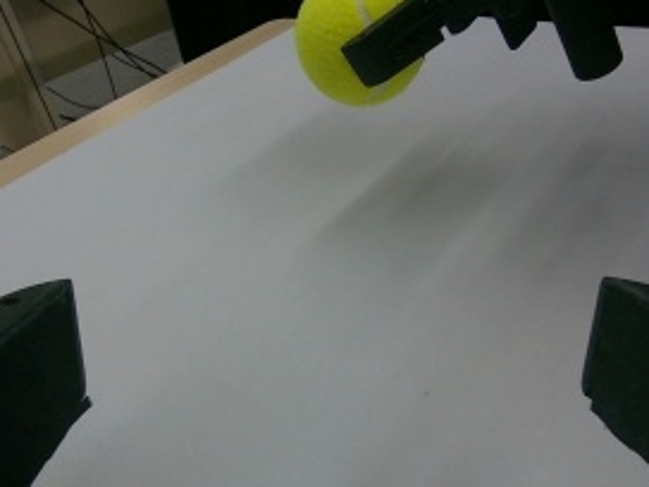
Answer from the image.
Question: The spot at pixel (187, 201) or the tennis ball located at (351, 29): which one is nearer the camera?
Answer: tennis ball located at (351, 29)

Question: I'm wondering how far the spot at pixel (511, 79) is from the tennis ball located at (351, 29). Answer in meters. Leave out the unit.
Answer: 0.270

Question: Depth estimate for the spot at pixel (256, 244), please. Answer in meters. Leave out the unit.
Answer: 0.310

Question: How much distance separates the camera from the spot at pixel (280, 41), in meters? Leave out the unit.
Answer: 0.594

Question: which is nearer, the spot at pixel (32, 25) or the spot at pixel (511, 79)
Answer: spot at pixel (511, 79)

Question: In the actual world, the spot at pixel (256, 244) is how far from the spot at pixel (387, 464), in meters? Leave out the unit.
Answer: 0.154

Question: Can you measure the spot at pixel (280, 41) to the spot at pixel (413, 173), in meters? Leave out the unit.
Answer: 0.318

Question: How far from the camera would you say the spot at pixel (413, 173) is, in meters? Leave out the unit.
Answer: 0.359

